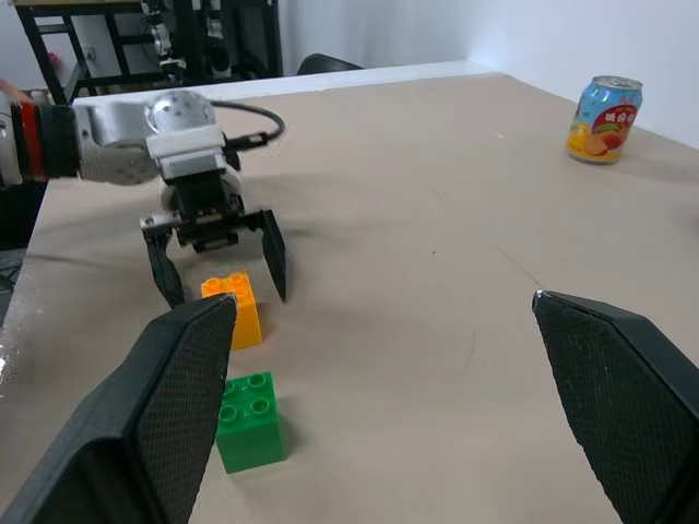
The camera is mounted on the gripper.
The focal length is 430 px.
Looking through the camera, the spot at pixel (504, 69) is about 81.3 centimeters away.
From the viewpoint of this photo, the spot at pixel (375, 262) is 35.6 centimeters away.
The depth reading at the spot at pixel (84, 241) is 38.4 centimeters.
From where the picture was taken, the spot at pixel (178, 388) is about 6.8 centimeters away.
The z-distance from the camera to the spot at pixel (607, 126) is 48.9 centimeters.
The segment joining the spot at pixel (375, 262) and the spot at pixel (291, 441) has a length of 16.6 centimeters.
